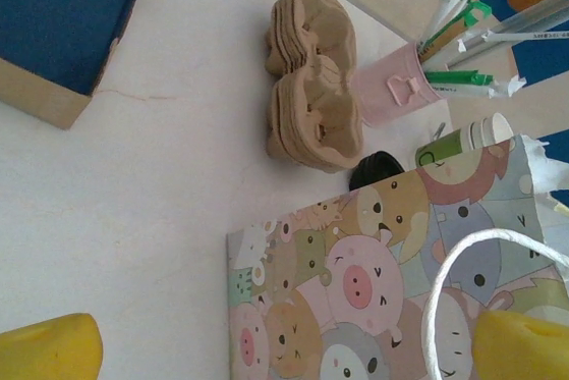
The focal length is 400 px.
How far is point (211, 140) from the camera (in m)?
0.403
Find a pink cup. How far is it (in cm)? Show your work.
Location: (391, 88)
Opposite edges: (378, 60), (404, 113)
Apparent span = √((404 - 378)² + (113 - 60)²) = 59 px
Actual span ≈ 8.3 cm
Depth = focal length · actual span / apparent span = 400 · 8.3 / 59 = 56.3 cm
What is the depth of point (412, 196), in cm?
23.5
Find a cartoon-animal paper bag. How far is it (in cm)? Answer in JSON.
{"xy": [330, 278], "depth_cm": 27.1}
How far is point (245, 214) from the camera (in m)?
0.407
